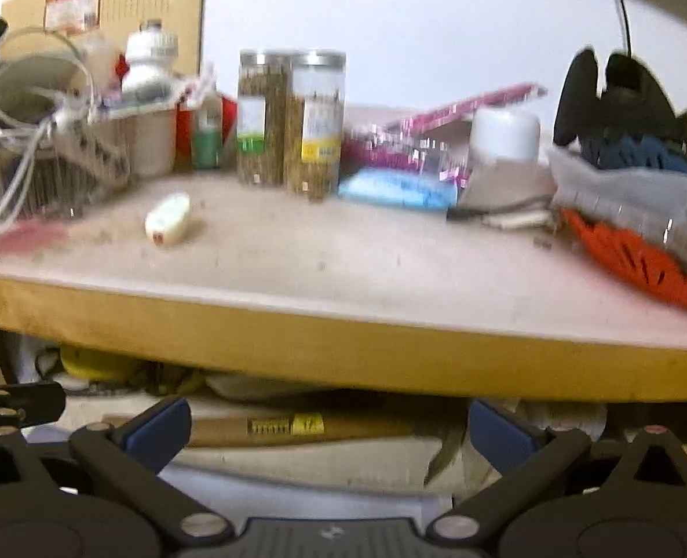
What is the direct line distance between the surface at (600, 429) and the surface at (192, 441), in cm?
37.2 centimeters
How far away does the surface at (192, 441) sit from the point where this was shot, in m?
0.330 meters
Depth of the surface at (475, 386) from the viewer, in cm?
25.6 centimeters
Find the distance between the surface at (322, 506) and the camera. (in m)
0.319 meters
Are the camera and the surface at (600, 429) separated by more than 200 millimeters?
yes
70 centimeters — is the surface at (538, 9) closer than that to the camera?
yes
